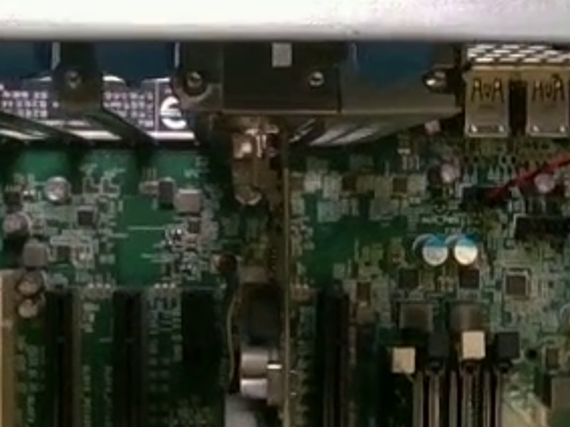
viewer distance to the spot at pixel (x=540, y=395)	25.3 centimetres
viewer distance to the spot at pixel (x=77, y=333)	23.9 centimetres
viewer distance to the spot at pixel (x=500, y=291)	25.2 centimetres
